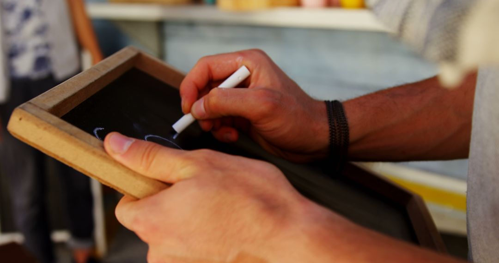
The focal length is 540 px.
Judging from the image, the white chalk stick is about 81 mm long.
The black beaded bracelet appears at a camera distance of 452 mm.
From the viewpoint of this photo, the white chalk stick is 439 mm away.
